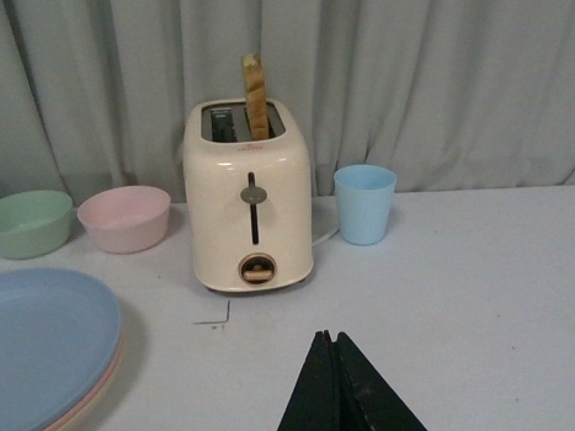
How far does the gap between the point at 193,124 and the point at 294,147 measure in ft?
0.44

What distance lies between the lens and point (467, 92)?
2.167 ft

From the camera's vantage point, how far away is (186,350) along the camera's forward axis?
0.46 metres

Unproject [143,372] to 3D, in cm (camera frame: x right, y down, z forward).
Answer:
(-13.1, 14.3, 43.7)

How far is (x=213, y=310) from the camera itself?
1.683ft

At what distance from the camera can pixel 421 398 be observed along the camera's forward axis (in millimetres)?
413

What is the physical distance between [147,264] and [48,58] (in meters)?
0.28

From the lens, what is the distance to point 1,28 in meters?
0.57

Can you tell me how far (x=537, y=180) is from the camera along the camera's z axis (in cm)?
74.8

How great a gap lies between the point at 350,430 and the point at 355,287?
0.47 m

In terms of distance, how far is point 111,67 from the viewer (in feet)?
2.02

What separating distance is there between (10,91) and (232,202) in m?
0.36

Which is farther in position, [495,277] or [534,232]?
[534,232]

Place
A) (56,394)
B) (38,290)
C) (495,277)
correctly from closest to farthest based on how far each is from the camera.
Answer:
(56,394) → (38,290) → (495,277)

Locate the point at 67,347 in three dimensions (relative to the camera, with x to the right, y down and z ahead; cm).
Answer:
(-20.7, 12.4, 44.8)

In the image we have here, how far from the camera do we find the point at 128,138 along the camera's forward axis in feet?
2.17

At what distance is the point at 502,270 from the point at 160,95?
46.8 centimetres

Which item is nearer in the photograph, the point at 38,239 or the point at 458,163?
the point at 38,239

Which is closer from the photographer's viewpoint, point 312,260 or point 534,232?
point 312,260

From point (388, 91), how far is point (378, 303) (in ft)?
0.93

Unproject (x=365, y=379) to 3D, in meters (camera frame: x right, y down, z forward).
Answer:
(0.013, 0.027, 0.080)

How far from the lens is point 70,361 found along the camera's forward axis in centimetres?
43.1

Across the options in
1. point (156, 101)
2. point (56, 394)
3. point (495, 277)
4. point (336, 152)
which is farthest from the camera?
point (336, 152)
